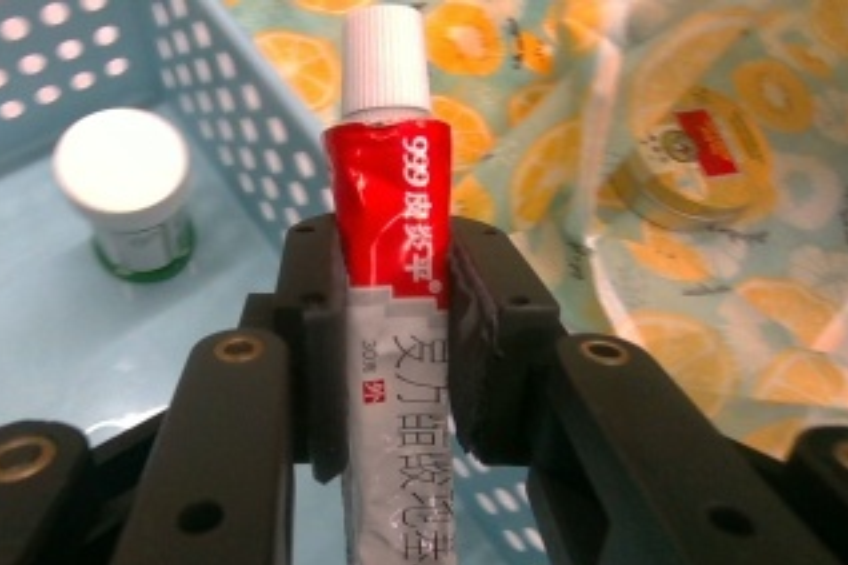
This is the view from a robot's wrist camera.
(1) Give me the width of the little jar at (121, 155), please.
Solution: Approximately 3.5 centimeters.
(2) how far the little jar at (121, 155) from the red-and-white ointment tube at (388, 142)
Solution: Approximately 12.4 centimeters.
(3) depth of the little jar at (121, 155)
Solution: Approximately 18.4 centimeters.
